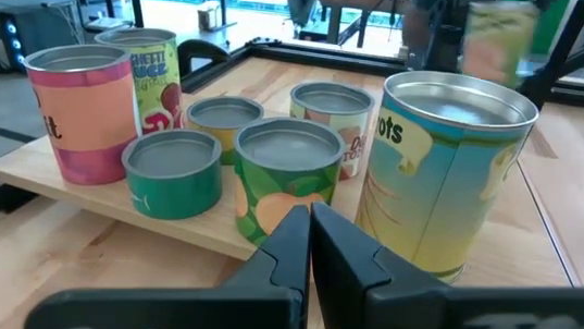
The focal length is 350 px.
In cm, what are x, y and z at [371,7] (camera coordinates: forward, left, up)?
(178.4, -40.0, 79.7)

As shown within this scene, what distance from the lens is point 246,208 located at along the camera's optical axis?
20.6cm

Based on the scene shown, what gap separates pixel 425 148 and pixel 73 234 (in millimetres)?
263

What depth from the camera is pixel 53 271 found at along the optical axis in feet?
0.777

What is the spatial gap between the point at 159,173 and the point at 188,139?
0.138 feet

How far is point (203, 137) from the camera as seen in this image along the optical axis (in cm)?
25.5

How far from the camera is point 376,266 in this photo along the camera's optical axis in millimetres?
67

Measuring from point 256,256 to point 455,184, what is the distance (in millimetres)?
119

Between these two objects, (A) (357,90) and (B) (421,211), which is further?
(A) (357,90)

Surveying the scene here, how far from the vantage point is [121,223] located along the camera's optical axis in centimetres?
28.2

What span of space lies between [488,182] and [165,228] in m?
0.184

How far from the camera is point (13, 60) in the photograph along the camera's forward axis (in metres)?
2.651

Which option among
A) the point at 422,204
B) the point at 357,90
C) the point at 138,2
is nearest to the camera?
the point at 422,204

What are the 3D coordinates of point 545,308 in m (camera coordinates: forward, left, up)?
(0.037, -0.026, -0.015)

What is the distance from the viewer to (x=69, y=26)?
2.877m

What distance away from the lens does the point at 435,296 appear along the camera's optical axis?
40mm

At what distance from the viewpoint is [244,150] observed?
20.5 cm

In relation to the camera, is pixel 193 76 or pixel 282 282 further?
pixel 193 76

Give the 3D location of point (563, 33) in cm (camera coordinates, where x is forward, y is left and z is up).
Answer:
(27.7, -20.9, 10.1)

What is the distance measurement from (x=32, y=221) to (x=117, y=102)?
0.441 ft

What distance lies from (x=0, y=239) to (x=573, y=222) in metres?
0.485

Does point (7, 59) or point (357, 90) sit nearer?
point (357, 90)

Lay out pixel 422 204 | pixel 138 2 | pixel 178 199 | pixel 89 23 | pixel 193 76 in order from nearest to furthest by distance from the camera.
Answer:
pixel 422 204 → pixel 178 199 → pixel 138 2 → pixel 193 76 → pixel 89 23
